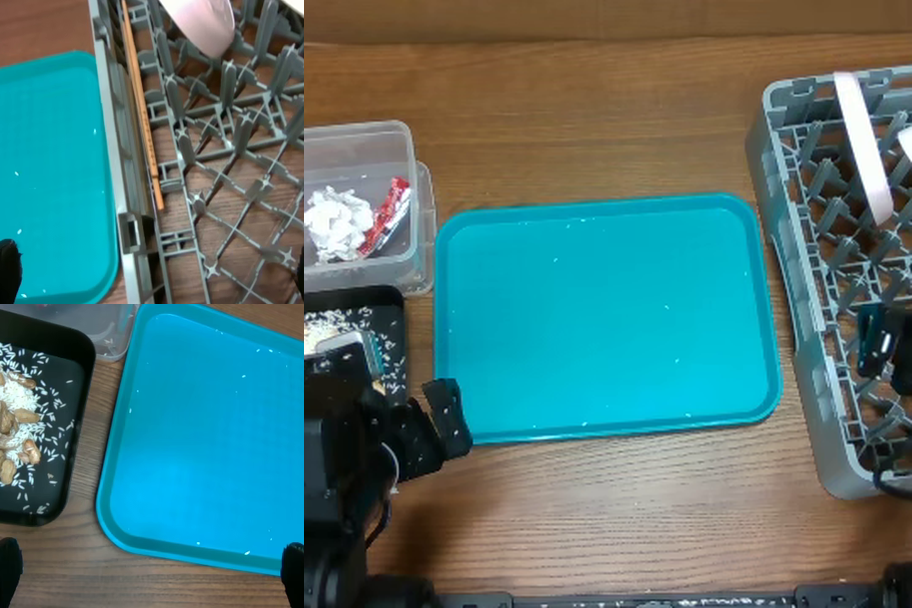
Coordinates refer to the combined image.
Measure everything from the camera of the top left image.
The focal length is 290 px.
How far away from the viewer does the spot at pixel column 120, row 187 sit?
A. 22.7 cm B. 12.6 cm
A.
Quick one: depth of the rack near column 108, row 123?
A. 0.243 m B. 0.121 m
A.
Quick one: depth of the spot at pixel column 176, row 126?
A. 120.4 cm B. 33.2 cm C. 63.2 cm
B.
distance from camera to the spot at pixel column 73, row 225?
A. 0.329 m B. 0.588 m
A.
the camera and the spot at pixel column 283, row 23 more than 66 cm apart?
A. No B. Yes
A.
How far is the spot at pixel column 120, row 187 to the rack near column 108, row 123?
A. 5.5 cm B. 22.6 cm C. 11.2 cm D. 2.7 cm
A.
